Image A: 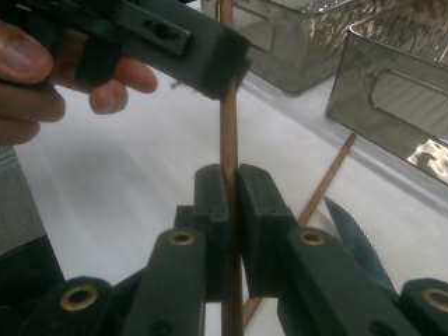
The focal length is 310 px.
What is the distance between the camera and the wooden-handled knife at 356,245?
17.8 centimetres
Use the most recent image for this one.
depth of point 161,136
25.7 centimetres
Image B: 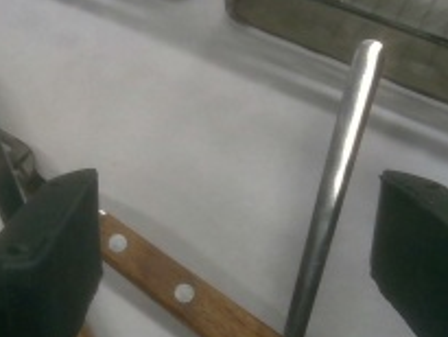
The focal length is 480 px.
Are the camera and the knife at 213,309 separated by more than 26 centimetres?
no
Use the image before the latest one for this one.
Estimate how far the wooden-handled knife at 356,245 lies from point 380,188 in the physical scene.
6.6 centimetres
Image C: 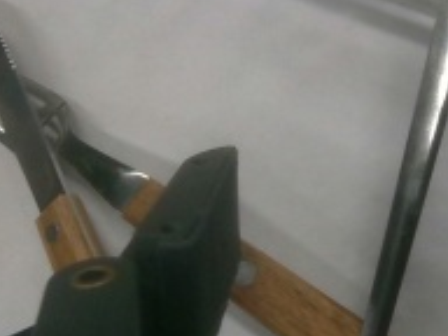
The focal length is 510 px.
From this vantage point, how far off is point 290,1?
18.1 centimetres
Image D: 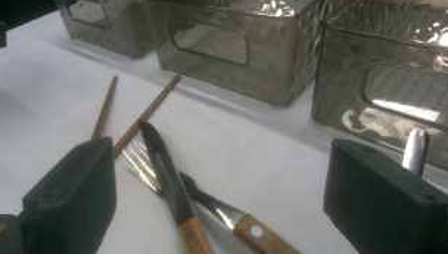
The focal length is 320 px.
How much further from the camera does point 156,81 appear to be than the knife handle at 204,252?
15.8 centimetres
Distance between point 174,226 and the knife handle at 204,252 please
3.5 centimetres
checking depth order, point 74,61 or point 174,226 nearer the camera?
point 174,226
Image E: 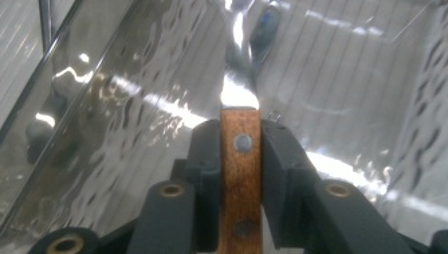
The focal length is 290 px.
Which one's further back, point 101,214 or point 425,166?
point 101,214
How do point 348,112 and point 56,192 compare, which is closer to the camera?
point 56,192
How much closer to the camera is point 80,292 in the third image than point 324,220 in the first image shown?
13.7 centimetres
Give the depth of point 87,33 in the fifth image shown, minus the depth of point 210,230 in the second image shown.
-4.6 centimetres
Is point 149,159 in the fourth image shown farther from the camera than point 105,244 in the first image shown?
yes
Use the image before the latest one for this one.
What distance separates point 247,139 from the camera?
24.6 centimetres
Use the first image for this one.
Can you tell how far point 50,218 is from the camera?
19.8 centimetres
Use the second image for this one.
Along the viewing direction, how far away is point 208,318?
14.5 centimetres
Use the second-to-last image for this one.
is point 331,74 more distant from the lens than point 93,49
no
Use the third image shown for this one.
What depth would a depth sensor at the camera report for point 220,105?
17.2 centimetres
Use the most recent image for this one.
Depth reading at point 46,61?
12.0 centimetres
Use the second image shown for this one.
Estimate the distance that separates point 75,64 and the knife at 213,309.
13.2 centimetres
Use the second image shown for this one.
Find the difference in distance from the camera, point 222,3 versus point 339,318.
6.7 centimetres
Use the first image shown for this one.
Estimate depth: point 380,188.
22.4 centimetres
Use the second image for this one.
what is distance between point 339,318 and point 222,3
15.0 centimetres
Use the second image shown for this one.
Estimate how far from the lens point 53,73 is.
21.4 centimetres
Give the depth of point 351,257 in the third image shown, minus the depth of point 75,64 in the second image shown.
-7.4 centimetres
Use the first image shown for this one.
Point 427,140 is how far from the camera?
21.7 centimetres
